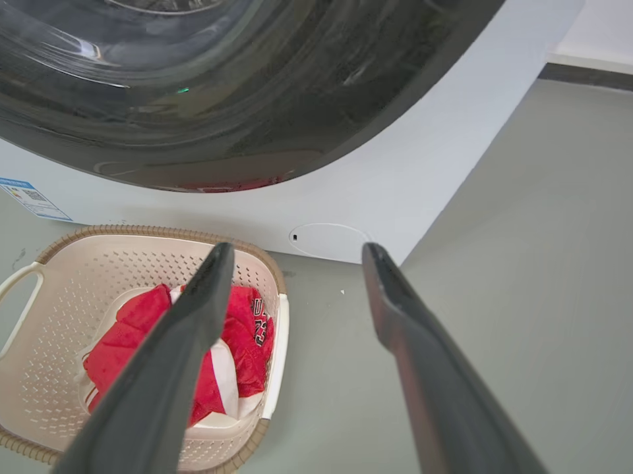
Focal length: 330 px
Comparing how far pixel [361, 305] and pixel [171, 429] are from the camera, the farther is pixel [361, 305].
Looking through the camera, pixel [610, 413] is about 45.2 cm away.
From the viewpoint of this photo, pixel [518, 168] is 66.5 cm away.
